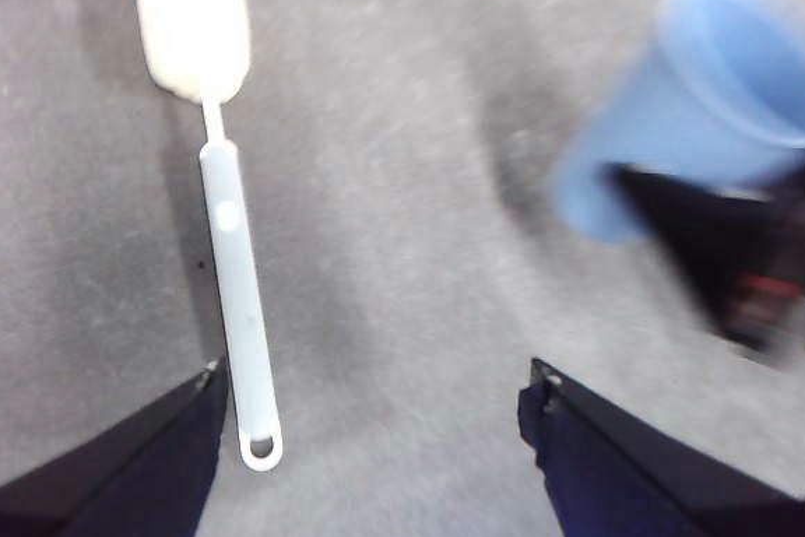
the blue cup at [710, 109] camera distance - 25.0 cm.
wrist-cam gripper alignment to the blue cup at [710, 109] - Right 12.9 cm; up 3.6 cm.
